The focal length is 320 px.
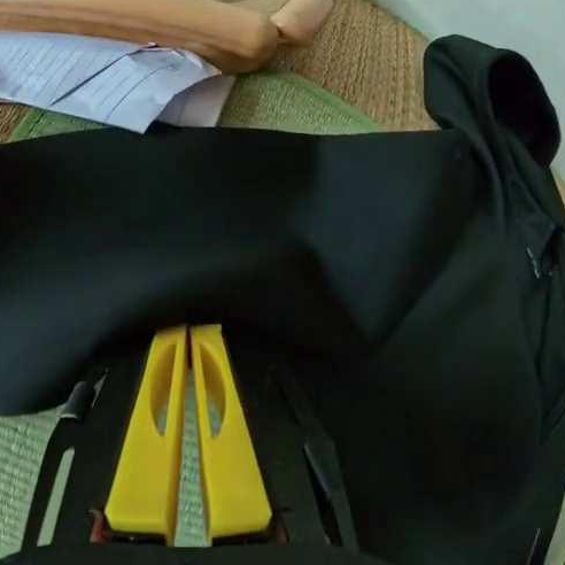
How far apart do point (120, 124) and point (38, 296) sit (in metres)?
0.090

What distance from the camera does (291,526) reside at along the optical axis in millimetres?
55

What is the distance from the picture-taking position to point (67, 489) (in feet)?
0.160

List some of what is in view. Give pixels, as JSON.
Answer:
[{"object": "black jacket", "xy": [185, 257]}]

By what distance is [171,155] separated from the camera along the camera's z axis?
144mm

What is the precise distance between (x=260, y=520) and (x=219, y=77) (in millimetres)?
210

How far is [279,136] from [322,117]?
0.046 meters

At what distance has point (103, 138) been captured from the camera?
0.431 ft

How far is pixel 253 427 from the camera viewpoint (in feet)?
0.255

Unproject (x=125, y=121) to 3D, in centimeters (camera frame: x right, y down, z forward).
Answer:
(-6.9, -8.0, 13.2)

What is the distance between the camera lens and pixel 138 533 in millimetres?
47

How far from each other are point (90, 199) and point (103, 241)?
23 millimetres

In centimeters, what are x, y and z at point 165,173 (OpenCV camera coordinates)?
(-5.2, -5.3, 14.1)

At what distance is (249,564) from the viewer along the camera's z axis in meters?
0.041

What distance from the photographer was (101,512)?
4.7 centimetres

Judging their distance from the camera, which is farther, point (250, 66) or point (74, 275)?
point (250, 66)

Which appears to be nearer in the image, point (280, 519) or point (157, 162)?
point (280, 519)

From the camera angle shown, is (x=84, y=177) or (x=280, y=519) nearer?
(x=280, y=519)
